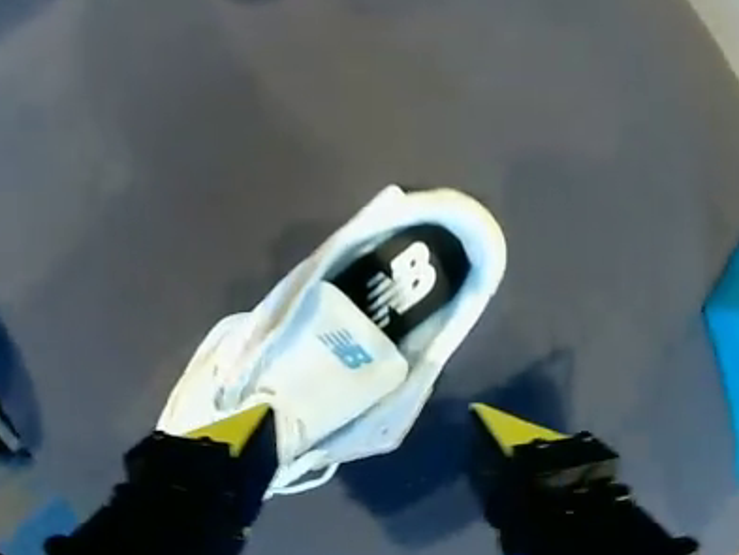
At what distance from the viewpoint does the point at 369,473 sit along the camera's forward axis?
28.7 cm

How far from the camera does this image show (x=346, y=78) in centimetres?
27.7

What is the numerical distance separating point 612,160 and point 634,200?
0.143 feet

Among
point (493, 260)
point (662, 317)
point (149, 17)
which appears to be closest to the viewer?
point (493, 260)

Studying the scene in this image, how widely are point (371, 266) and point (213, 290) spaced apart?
13.4 cm

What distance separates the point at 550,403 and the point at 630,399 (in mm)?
101

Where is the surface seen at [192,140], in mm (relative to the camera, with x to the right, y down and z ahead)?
(-135, -103, 267)

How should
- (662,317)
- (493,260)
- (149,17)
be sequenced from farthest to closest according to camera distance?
(662,317)
(149,17)
(493,260)

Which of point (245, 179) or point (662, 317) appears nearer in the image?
point (245, 179)

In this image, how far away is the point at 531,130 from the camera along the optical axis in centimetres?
29.3

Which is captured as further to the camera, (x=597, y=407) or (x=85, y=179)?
(x=597, y=407)

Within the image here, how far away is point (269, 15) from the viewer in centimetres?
26.9

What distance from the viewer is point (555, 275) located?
0.979 feet

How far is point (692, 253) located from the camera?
0.32 metres

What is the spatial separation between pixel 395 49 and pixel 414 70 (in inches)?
0.94

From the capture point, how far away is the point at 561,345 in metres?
0.30

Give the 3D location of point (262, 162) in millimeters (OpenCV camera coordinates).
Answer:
(-79, -83, 273)

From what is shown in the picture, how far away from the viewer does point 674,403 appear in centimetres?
31.9

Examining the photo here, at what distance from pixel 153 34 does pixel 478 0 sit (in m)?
0.29

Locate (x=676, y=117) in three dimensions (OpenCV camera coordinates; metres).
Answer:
(0.338, -0.173, 0.312)

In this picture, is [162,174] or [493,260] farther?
[162,174]

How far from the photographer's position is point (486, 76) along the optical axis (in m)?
0.29

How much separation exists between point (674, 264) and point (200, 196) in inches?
17.23
